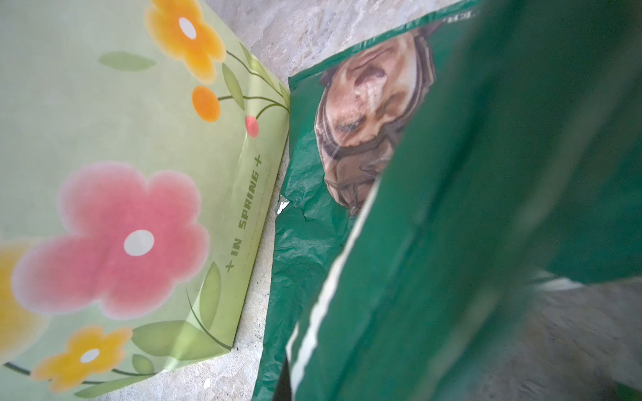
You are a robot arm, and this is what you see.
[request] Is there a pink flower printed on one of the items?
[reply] Yes, there is.
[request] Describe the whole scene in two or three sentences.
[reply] A pale green bag or box printed with pink, yellow and orange flowers is on the left, on a light, mottled surface. To its right is shiny, crinkled green packaging with a brownish picture printed on it. More green material, partly blurred, fills the right side of the view.
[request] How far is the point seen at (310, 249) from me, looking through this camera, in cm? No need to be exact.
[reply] about 15 cm
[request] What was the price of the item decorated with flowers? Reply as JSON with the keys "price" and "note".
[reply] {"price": null, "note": "The price can't be told from the photo."}
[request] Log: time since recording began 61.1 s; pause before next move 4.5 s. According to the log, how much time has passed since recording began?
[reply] The log says 61.1 s have passed since recording began.
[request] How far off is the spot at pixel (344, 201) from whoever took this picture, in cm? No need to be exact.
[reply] about 14 cm
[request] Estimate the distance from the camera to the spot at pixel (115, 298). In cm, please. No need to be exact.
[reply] about 10 cm
